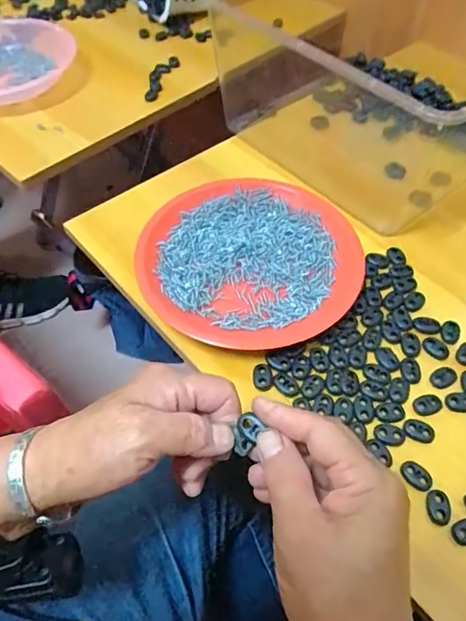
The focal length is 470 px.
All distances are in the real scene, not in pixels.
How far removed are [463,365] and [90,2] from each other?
2.566ft

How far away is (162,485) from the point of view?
38.5 cm

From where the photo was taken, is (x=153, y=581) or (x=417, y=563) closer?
(x=417, y=563)

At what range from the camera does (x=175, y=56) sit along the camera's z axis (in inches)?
26.19

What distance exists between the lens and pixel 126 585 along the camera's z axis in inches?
13.98

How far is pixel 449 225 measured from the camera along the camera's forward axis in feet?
1.544

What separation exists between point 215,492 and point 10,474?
0.663ft

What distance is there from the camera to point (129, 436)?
23.7 centimetres

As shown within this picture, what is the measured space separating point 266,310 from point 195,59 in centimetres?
45.1

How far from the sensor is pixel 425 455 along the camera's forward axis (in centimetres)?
33.5

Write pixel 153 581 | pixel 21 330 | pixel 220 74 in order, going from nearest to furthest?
pixel 153 581
pixel 220 74
pixel 21 330

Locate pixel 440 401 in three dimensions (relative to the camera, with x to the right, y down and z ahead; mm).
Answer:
(158, 69, 360)

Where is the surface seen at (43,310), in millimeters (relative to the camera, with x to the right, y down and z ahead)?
(-406, 1, 1012)

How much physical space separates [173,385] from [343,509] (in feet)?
0.349

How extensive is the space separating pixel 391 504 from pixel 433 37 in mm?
716

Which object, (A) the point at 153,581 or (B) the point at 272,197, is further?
(B) the point at 272,197

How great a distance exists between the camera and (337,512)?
0.216 metres

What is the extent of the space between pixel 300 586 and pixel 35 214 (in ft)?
3.534

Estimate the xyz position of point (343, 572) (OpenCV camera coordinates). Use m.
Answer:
(0.047, 0.111, 0.201)

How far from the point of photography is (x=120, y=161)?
101.4 centimetres

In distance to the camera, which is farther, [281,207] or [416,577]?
[281,207]

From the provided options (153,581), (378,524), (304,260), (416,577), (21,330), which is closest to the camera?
(378,524)

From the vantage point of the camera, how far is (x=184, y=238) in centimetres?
44.1
